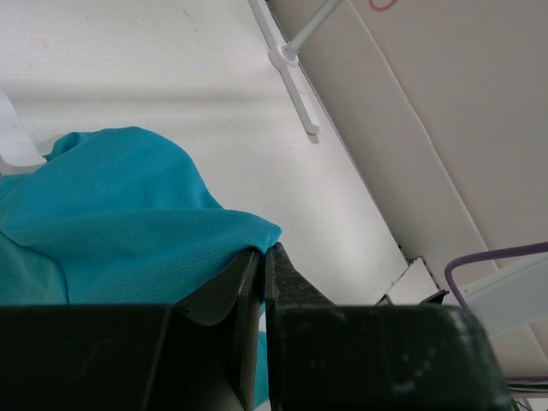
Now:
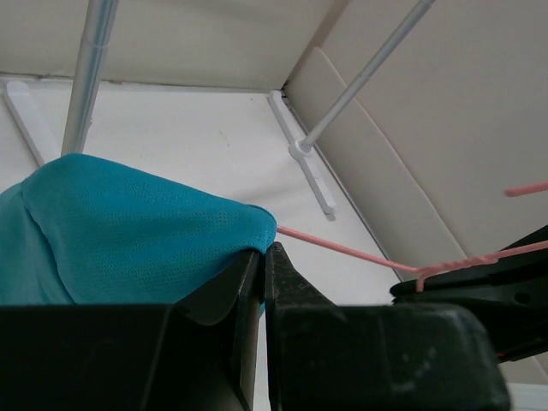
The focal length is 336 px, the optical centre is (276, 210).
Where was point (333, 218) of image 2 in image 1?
[317, 141]
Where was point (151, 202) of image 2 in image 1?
moved
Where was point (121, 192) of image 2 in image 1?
moved
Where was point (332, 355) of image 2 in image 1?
on the gripper
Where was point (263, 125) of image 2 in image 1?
[239, 20]
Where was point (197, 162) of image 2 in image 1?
[153, 39]
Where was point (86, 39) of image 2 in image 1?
out of view
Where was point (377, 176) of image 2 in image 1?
[367, 100]
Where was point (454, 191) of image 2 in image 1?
[456, 118]
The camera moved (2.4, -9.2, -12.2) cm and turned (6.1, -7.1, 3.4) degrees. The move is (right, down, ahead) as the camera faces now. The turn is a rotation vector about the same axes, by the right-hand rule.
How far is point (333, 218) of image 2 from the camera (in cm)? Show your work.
In image 1: (317, 141)
Lens distortion: small
Without the rotation = (317, 141) rotated by (-6.1, 7.1, -3.4) degrees = (356, 173)
Shift in y = 173 - 218 = -45 px
Pixels from centre = 173 - 210 = -37 px
Depth = (focal length × move down - pixels from centre × move ahead) / shift = (336 × (-9.2) - (-37) × (-12.2)) / (-45) = (-3091.2 - 451.4) / (-45) = -3542.6 / (-45) = 78.7 cm
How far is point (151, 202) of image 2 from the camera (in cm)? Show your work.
In image 1: it moved, so can't triangulate
Depth ≈ 15.6 cm
